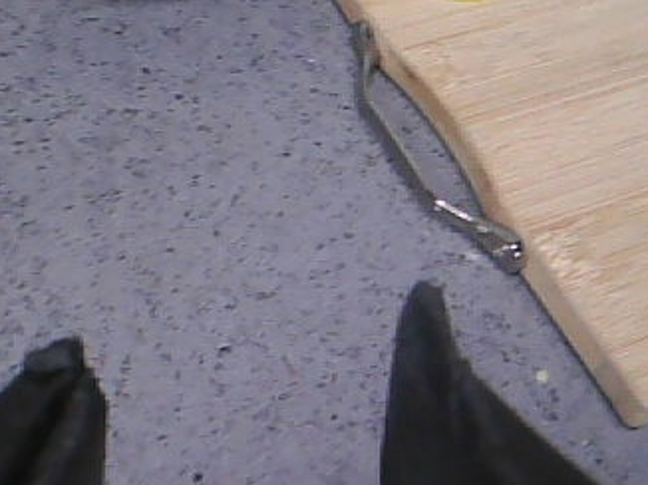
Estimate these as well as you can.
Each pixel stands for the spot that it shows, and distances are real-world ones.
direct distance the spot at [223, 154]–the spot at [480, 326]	0.108 m
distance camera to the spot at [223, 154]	0.349 m
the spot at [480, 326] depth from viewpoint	0.322 m
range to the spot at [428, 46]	0.368 m
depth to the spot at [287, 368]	0.305 m
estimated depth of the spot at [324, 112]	0.365 m
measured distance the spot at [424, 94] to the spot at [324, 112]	0.037 m
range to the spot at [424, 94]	0.360 m
